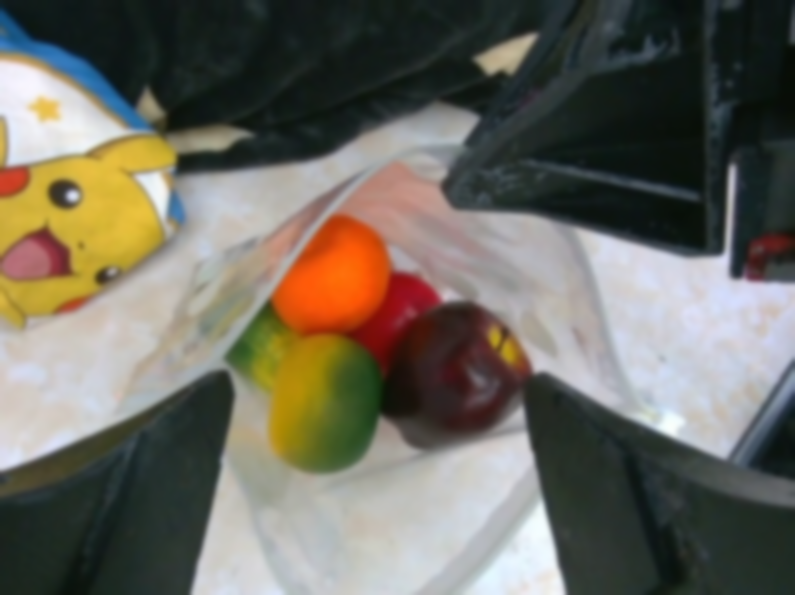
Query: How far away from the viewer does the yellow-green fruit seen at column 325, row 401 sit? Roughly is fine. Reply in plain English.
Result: In camera coordinates, the yellow-green fruit seen at column 325, row 401 has a depth of 10 inches.
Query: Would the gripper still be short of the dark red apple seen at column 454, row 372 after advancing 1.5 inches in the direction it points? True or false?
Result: True
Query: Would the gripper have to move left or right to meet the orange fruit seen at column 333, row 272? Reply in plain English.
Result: Aligning the TCP with the orange fruit seen at column 333, row 272 requires a shift to the left.
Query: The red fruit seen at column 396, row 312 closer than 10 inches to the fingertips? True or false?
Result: True
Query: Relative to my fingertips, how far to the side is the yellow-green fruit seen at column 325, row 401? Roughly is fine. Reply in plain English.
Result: The left/right gap between the gripper fingers and the yellow-green fruit seen at column 325, row 401 measures 1 inch to the left.
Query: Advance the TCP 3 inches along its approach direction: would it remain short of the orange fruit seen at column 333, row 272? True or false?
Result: True
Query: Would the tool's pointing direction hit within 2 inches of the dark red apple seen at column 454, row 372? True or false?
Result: False
